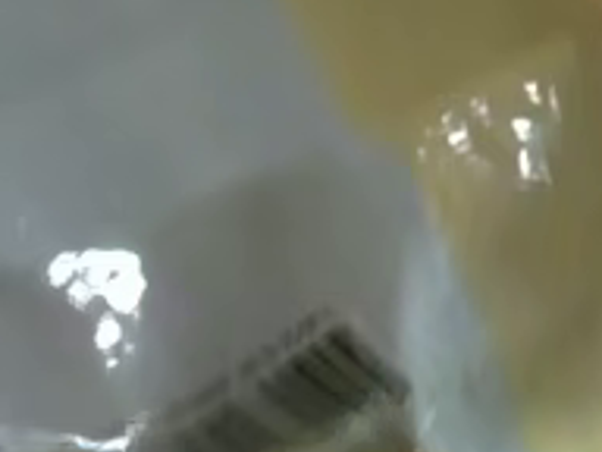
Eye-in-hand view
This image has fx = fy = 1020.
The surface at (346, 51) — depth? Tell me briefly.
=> Maybe 8.2 cm.
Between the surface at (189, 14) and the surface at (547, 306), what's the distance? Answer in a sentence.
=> I'd say 4.0 cm.
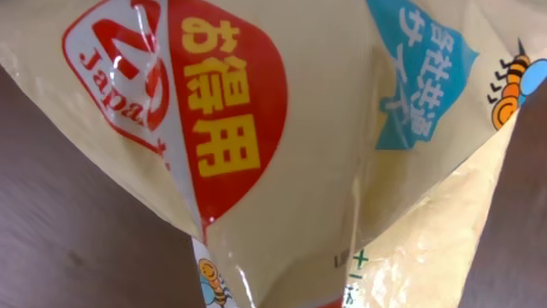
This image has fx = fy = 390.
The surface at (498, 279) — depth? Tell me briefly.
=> Maybe 13.0 cm.
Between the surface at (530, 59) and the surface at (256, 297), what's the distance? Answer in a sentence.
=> I'd say 10.2 cm.
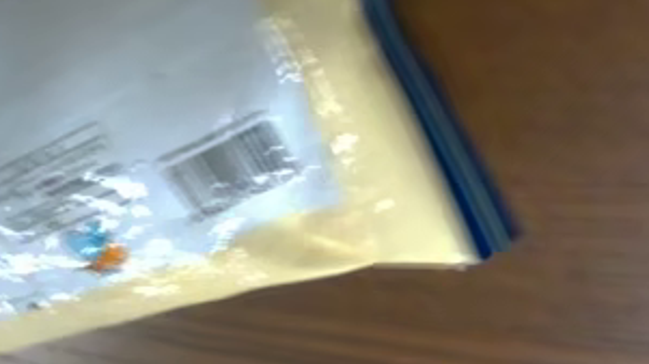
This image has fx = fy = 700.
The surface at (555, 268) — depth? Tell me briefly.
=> Maybe 17.7 cm.
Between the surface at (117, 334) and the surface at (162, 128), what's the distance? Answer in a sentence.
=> I'd say 10.0 cm.
